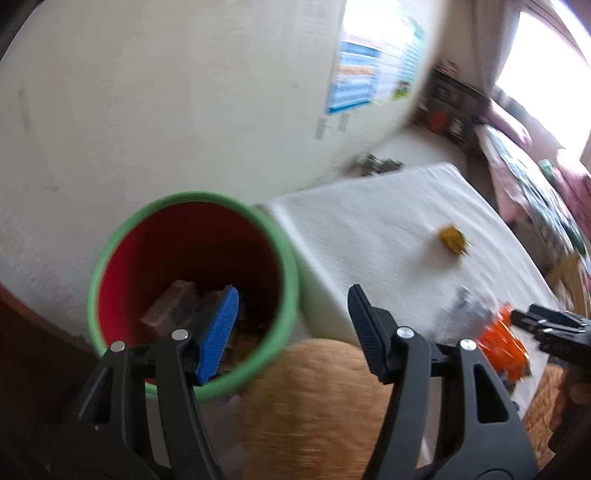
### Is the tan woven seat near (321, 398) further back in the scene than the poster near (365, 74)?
no

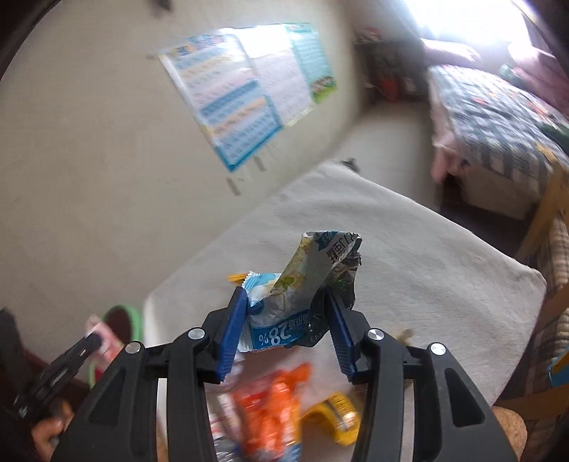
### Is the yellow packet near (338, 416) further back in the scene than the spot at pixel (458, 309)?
no

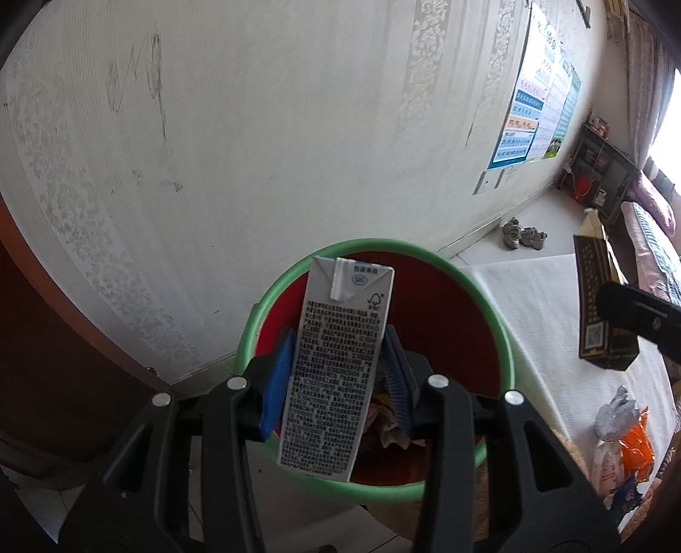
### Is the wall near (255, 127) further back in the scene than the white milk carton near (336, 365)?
yes

